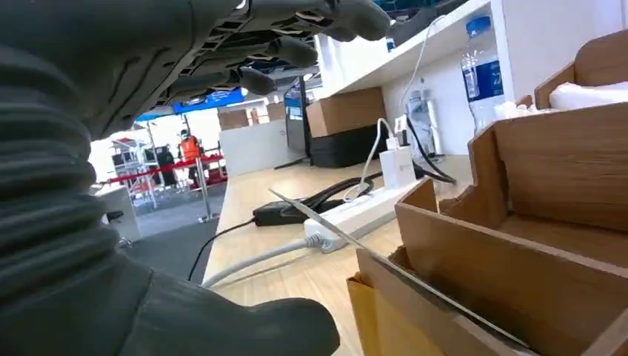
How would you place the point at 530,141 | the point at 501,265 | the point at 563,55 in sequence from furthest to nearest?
the point at 563,55
the point at 530,141
the point at 501,265

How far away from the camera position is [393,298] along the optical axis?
0.120m

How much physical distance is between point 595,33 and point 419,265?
1.405 ft

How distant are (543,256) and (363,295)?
8.0 cm

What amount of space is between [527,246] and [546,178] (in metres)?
0.084

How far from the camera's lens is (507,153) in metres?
0.163

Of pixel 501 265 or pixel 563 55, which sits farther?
pixel 563 55

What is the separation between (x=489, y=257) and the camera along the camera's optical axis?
10.0 cm

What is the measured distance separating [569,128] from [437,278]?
8.4cm

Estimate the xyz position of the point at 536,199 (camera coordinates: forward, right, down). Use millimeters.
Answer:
(157, 108, 10)

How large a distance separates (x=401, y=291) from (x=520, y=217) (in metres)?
0.099

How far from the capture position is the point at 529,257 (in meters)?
0.086

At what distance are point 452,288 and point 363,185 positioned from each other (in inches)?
13.16

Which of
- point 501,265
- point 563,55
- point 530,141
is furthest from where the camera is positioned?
point 563,55

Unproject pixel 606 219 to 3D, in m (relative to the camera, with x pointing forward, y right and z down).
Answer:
(0.131, 0.120, 0.017)

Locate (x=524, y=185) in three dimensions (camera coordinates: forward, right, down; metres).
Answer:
(0.161, 0.105, 0.003)

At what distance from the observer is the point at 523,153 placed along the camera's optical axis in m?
0.155

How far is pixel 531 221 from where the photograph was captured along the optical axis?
0.535ft

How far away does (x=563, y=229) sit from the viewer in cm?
14.7

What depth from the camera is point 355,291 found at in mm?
149

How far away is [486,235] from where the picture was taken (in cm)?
9.8

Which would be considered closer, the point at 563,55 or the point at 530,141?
the point at 530,141
